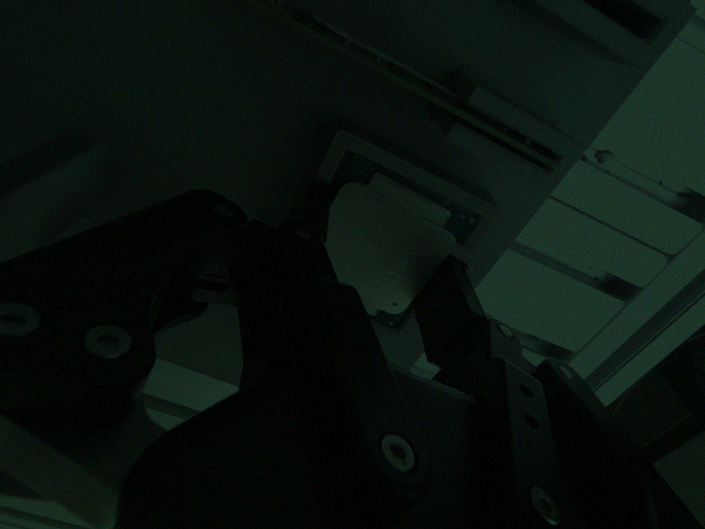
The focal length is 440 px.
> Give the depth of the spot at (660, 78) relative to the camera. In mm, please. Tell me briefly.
Estimated at 134 mm.
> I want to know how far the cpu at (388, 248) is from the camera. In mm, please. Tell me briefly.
143 mm, roughly.
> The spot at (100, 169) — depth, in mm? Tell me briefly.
The depth is 149 mm.
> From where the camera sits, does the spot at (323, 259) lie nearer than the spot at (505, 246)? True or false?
True.
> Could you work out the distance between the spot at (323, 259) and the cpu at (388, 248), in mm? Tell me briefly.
Roughly 44 mm in a straight line.
